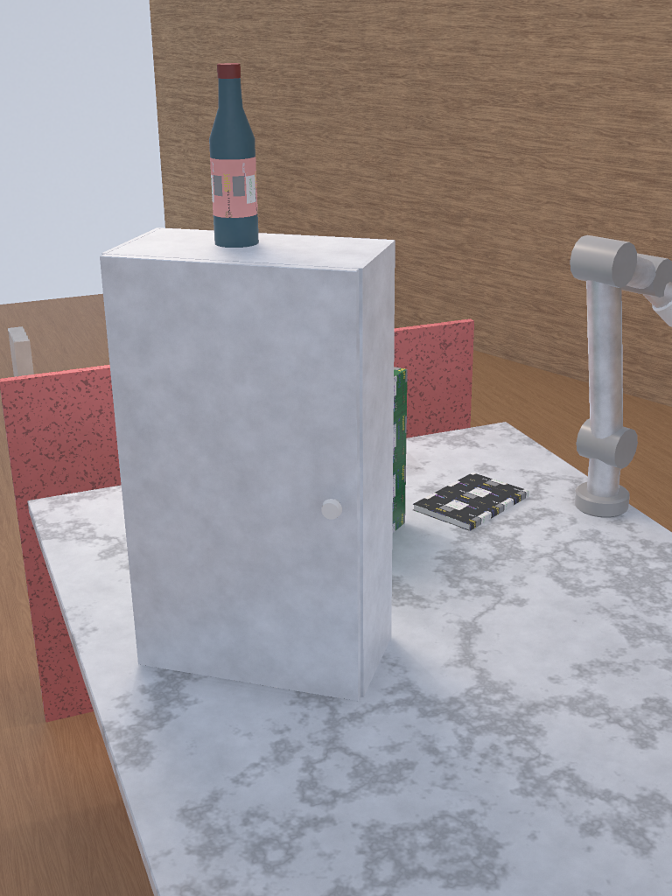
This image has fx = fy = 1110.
i need the depth for the book @ column 471, row 500
218 cm.
Depth-wise, the surface at column 451, row 505 or the bottle @ column 233, row 165: which comes first?
The bottle @ column 233, row 165.
camera to the surface at column 492, row 507 distance pls
215 cm.
